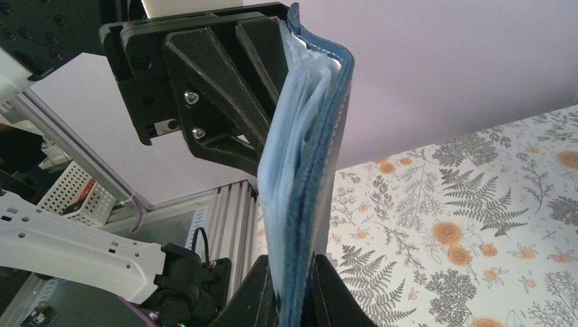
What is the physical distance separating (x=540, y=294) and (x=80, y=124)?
811 mm

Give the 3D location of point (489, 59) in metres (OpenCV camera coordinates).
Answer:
(0.356, -0.190, 0.517)

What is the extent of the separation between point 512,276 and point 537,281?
0.080 feet

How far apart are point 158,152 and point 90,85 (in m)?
0.18

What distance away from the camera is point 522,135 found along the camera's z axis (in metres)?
0.53

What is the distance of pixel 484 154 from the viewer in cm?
52.7

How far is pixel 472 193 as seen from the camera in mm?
481

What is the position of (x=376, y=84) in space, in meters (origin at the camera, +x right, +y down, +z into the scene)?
(0.161, -0.153, 0.545)

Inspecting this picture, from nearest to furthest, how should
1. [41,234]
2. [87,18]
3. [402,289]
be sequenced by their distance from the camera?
[87,18]
[41,234]
[402,289]

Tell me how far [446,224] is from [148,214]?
67.6 centimetres

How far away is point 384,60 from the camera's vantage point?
1.695 feet

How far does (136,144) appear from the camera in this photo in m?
0.63

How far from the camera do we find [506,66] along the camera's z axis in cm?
52.6

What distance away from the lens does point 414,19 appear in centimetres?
47.3

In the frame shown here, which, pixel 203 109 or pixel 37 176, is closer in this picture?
pixel 203 109

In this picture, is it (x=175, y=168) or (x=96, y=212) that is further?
(x=96, y=212)

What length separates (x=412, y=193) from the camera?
0.52 meters
